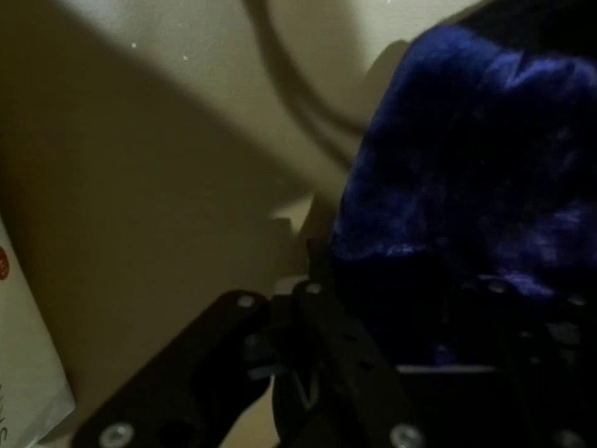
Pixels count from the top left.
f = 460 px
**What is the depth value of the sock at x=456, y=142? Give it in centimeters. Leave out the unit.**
15.3

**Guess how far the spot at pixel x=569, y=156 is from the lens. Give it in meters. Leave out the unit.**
0.152

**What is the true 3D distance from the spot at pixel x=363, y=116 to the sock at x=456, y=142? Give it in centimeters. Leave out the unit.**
4.6

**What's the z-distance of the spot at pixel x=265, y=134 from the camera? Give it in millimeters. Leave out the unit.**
191

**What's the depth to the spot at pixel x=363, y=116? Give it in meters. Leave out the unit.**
0.186

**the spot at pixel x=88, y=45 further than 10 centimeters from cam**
yes

